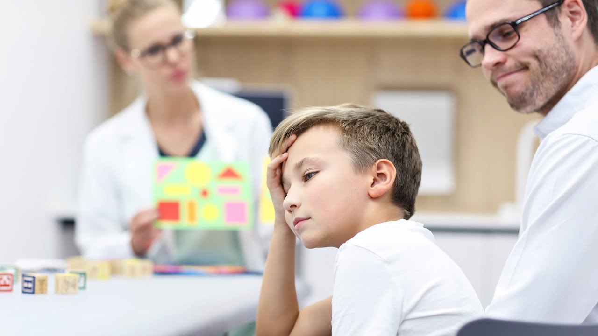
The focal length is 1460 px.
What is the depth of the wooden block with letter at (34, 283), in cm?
277.1
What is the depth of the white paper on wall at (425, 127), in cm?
495.6
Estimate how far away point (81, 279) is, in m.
2.84
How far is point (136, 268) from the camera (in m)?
3.08
